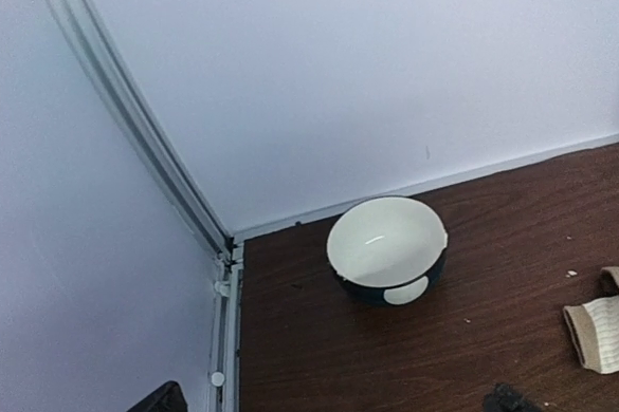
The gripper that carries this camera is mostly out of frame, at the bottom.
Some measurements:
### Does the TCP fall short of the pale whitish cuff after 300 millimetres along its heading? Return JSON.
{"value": false}

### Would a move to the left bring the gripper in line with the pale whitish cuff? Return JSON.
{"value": false}

